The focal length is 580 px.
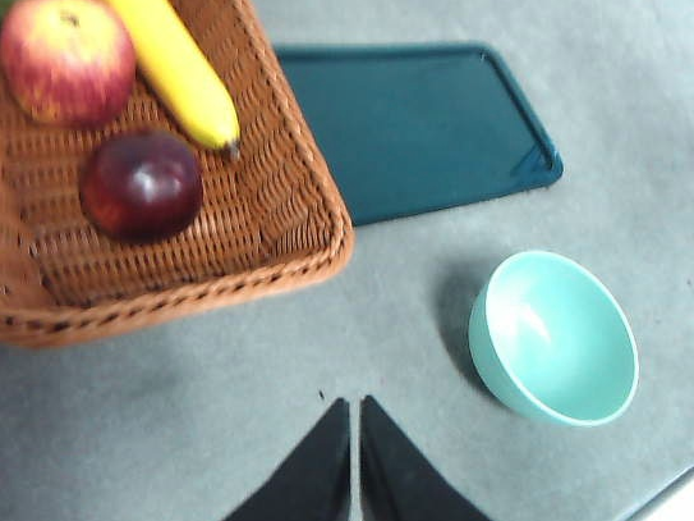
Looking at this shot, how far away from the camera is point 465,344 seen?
41.4 cm

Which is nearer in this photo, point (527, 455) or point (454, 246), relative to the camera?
point (527, 455)

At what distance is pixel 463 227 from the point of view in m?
0.465

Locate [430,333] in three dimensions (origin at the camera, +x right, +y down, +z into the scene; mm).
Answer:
(59, 51, 406)

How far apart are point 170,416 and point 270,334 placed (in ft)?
0.248

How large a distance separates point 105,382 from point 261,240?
12.8 cm

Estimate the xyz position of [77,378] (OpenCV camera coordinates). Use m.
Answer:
(-0.141, 0.062, 0.307)

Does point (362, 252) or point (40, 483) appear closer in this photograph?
point (40, 483)

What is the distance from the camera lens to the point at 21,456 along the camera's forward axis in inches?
11.10

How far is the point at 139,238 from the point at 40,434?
10.9 centimetres

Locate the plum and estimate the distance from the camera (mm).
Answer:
(141, 184), 296 mm

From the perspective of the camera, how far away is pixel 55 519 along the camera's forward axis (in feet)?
0.905

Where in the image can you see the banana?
(168,49)

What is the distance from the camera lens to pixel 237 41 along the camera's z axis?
38.7 centimetres

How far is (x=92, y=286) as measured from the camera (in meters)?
0.323

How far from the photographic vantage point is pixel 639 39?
72.4 centimetres

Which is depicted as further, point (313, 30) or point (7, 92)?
point (313, 30)

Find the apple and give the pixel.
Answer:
(68, 54)

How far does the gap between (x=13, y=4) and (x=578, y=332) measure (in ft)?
1.375

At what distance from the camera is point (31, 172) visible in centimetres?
33.7

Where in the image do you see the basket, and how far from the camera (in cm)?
[308,241], 34.5 cm

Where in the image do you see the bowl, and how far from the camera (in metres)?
[556,338], 0.440 metres
